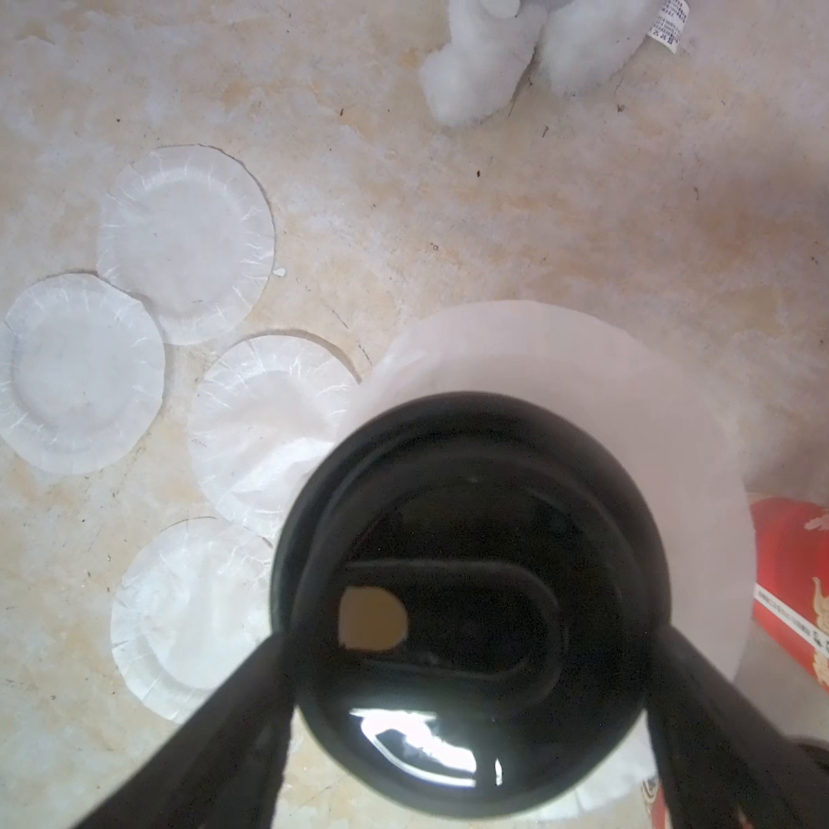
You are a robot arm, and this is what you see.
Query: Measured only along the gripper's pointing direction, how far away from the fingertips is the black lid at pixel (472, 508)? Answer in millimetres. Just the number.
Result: 12
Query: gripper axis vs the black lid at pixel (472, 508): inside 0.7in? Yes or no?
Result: No
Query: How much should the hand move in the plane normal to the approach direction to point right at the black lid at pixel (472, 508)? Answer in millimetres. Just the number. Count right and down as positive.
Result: (1, -30)
